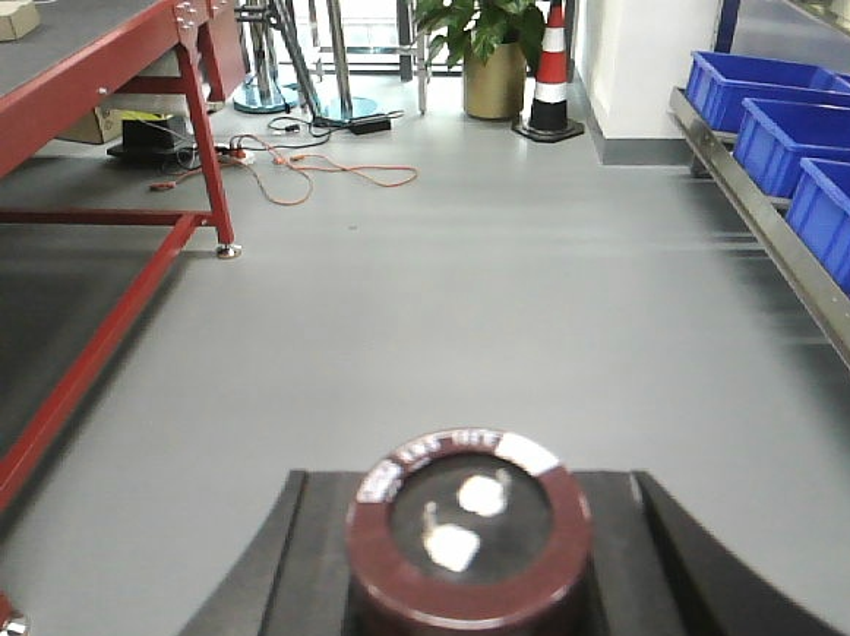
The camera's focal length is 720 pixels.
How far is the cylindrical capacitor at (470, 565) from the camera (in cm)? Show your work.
Real size ≈ 2.9 cm
Opposite edges: (351, 565), (585, 565)
Size in the image = 585 − 351 = 234 px
Distance = focal length × real size / size in the image = 720 × 2.9 / 234 = 8.9 cm
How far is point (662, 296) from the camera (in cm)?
211.5
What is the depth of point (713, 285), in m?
2.154
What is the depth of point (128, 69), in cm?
171.3
